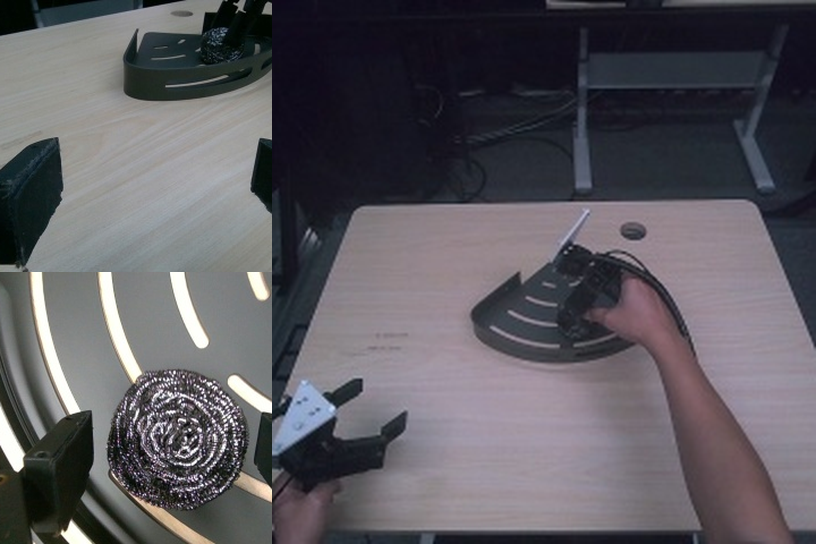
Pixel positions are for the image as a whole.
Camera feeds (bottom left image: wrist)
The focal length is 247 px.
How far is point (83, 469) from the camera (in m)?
0.09
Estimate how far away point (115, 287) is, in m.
0.14
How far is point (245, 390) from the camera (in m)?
0.13
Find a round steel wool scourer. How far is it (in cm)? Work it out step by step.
Location: (177, 444)
Edges: (156, 506), (199, 374)
Span in pixels = sqrt((199 - 156)**2 + (506 - 374)**2) = 139 px
True span ~ 5.7 cm
Depth = focal length * true span / span in pixels = 247 * 5.7 / 139 = 10.1 cm
